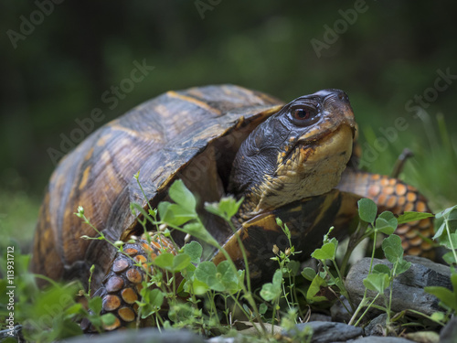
Operator: Camera distance of the turtle shell seen at x=158, y=164 in mm? Return JSON.
Robot: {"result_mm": 252}
Operator: Depth-wise, how much farther is the turtle seen at x=212, y=169 than the gray stone seen at x=403, y=284 in mm? Return JSON.
Robot: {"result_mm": 59}
Operator: how about the spot at x=58, y=261, is it farther than 200 millimetres from the camera
Return JSON.
Robot: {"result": true}
Operator: quick q: the spot at x=314, y=180 under 600 millimetres from the cam? Return JSON.
Robot: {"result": true}
Operator: is the spot at x=274, y=154 closer than 100 millimetres to the camera
Return JSON.
Robot: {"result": false}
Operator: Is the separation between the spot at x=255, y=151 and the camera under 160 millimetres? Return JSON.
Robot: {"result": false}
